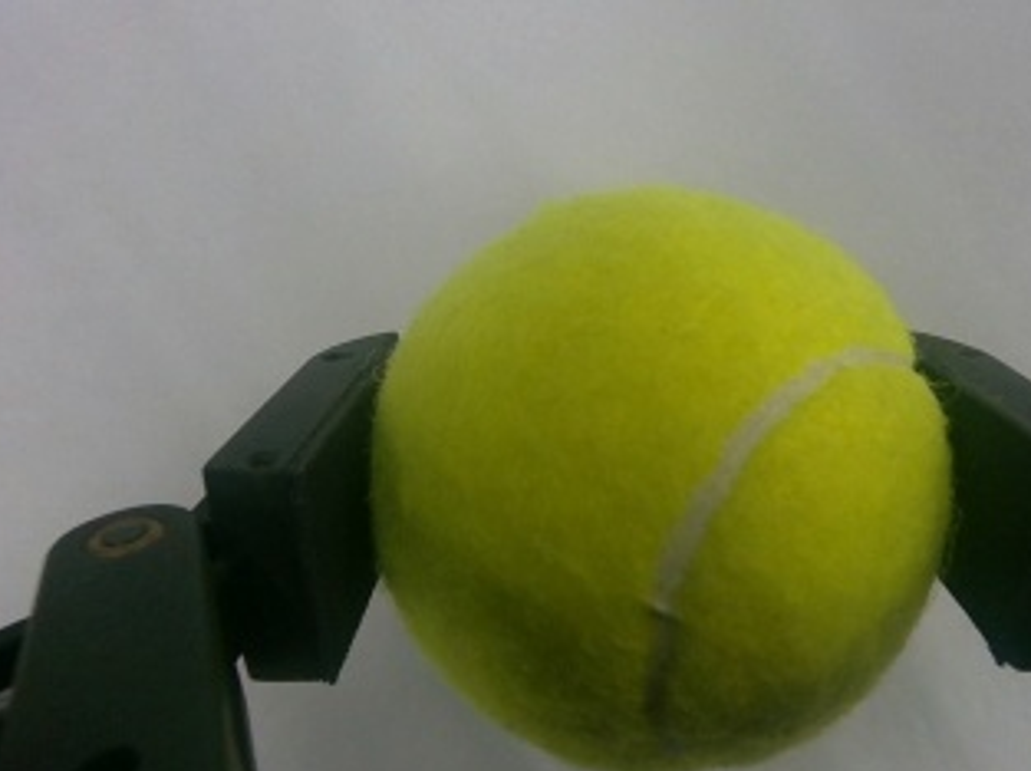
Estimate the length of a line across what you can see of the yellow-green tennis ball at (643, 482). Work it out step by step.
Real size ~ 6.1 cm
Endpoints: (377, 518), (942, 442)
Size in pixels = sqrt((942 - 377)**2 + (518 - 442)**2) = 570 px
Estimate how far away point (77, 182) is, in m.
0.13
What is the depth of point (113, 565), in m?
0.07
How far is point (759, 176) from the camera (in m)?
0.13
